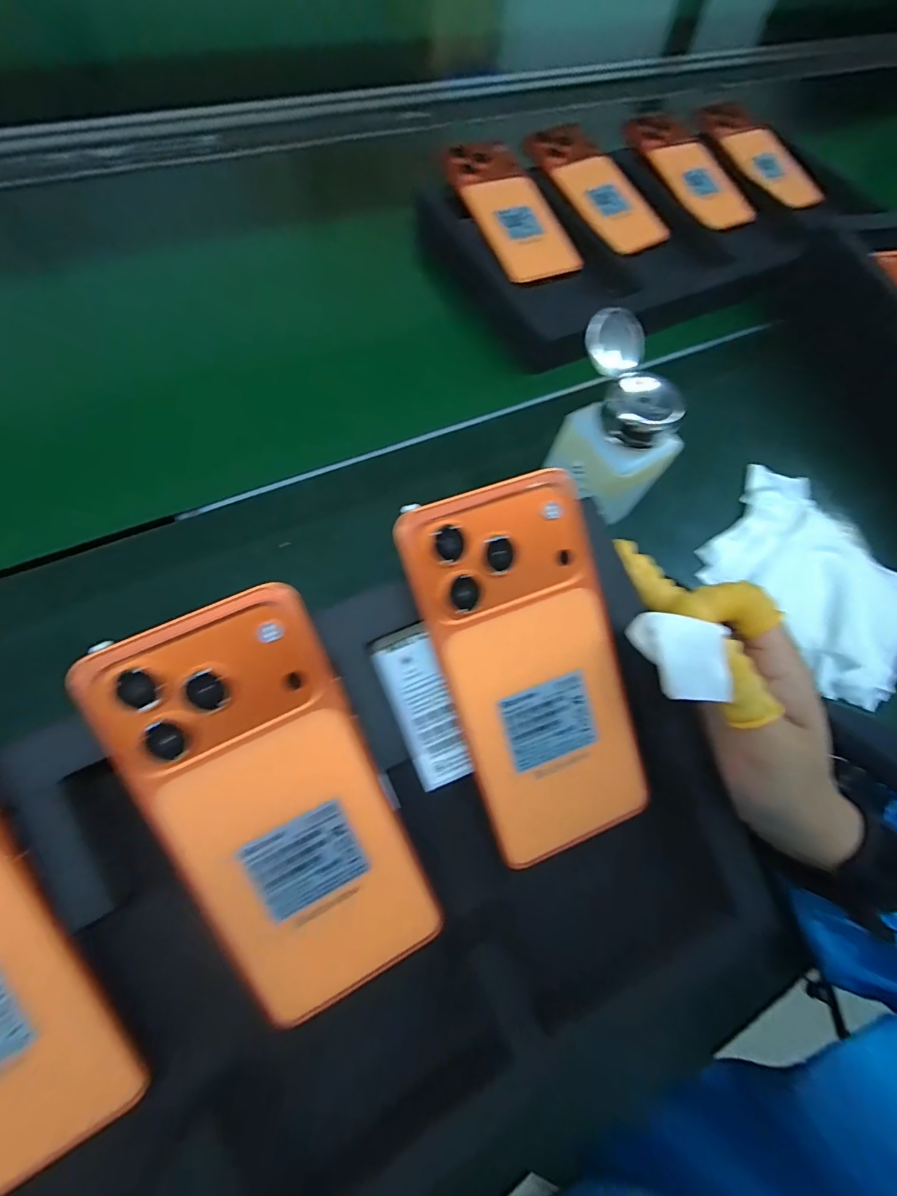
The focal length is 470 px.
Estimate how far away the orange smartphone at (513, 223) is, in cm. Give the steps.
Opposite edges: (468, 144), (551, 280)
Physical size parallel to the image plane: about 14.9 cm
Apparent size = sqrt((551 - 468)^2 + (280 - 144)^2) = 159 px
Depth = focal length * physical size / apparent size = 470 * 14.9 / 159 = 44.0 cm
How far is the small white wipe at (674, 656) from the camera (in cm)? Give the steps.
Opposite edges: (625, 633), (729, 633)
Physical size parallel to the image plane: about 4.0 cm
Apparent size = 729 - 625 = 104 px
Depth = focal length * physical size / apparent size = 470 * 4.0 / 104 = 18.1 cm
